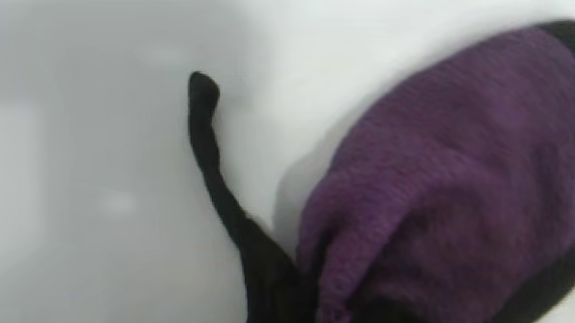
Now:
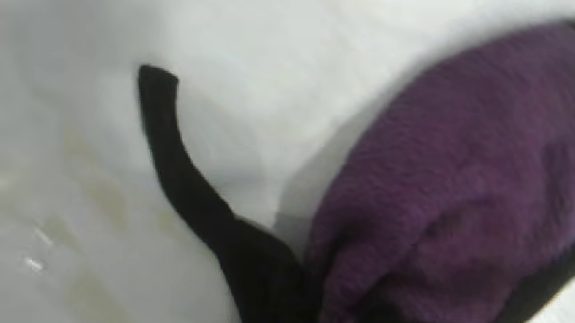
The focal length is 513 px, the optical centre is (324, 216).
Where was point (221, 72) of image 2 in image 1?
out of view
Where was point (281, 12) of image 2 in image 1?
out of view
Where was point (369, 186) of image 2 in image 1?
moved
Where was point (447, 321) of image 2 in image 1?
moved
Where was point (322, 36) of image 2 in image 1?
out of view
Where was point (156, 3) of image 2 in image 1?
out of view
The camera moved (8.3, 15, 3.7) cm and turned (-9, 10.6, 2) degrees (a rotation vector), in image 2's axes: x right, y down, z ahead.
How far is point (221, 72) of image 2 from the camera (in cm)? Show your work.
Match in image 1: out of view, so can't triangulate
Estimated depth ≈ 12.2 cm
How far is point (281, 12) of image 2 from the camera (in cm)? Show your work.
Match in image 1: out of view, so can't triangulate
Estimated depth ≈ 12.1 cm
